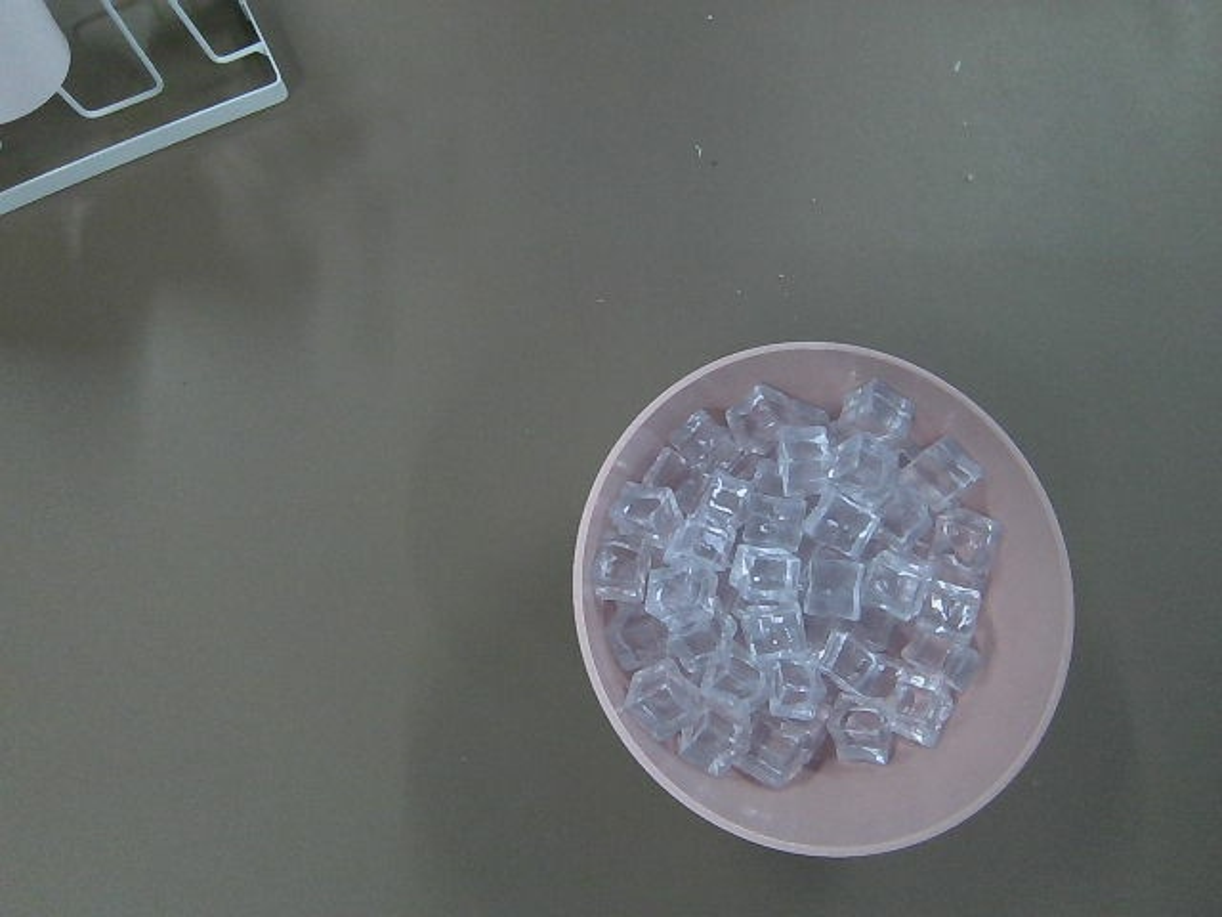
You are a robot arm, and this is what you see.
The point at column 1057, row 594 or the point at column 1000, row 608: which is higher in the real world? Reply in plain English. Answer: It's the point at column 1057, row 594.
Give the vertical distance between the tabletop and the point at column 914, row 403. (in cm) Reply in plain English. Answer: It's 8.1 cm up.
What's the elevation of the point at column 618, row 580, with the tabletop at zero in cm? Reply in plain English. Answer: It's 5.9 cm up.
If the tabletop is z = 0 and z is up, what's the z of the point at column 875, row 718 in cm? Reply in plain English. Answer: Its height is 4.7 cm.
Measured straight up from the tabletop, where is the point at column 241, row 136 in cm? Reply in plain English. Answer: It's 0.0 cm up.
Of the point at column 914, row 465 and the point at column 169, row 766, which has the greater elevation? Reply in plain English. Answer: It's the point at column 914, row 465.
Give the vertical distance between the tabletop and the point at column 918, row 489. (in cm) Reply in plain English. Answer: Its height is 7.1 cm.
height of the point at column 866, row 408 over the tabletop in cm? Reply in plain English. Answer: It's 8.1 cm up.
